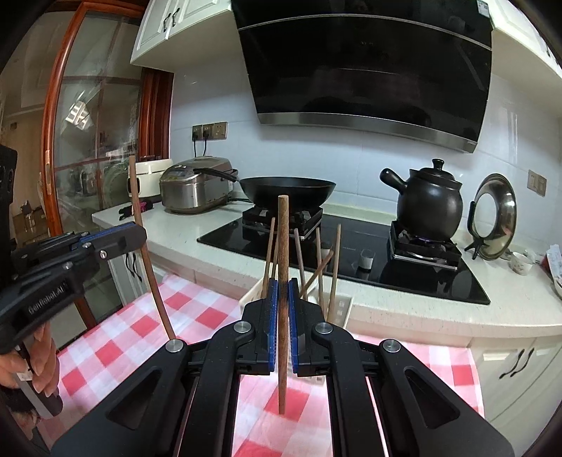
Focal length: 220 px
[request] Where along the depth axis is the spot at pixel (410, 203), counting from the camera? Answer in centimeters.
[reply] 50.9 cm
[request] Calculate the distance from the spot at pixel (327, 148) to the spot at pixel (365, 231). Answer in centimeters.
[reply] 40.0 cm
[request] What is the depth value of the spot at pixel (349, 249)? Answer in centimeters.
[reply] 57.3 cm
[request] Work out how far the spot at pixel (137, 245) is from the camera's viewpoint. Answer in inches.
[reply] 5.4 in
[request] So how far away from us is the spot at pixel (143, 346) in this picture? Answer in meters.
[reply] 0.324 m
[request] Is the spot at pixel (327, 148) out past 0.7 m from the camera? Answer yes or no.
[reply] Yes
